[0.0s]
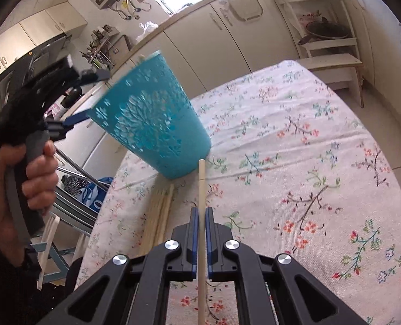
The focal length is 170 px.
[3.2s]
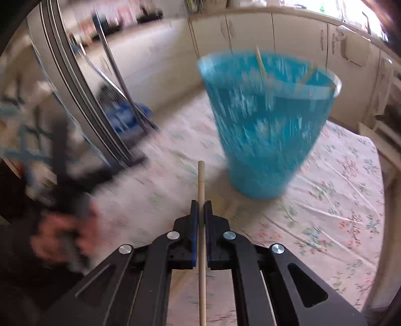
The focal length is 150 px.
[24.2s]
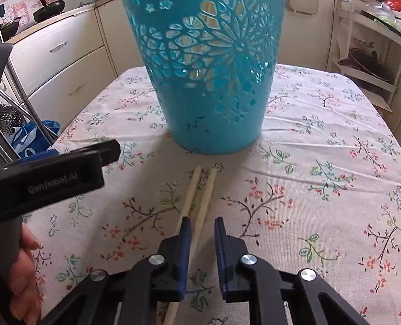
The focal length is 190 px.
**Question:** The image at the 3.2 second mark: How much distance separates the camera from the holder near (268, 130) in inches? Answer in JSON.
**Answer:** {"result_in": 4.0}

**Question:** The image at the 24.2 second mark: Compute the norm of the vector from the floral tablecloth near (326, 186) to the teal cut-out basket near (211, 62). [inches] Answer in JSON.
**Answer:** {"result_in": 5.3}

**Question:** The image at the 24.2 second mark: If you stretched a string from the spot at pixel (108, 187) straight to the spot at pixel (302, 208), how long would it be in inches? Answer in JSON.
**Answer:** {"result_in": 6.6}

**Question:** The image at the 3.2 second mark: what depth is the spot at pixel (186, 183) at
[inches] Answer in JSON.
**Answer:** {"result_in": 9.6}

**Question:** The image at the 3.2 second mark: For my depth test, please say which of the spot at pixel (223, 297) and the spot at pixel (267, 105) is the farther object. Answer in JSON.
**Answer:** {"result": "spot at pixel (223, 297)"}

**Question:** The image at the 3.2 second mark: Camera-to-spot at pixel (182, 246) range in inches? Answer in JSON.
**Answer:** {"result_in": 3.0}

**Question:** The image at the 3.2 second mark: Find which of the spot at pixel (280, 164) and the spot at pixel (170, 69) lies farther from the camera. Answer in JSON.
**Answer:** {"result": "spot at pixel (170, 69)"}

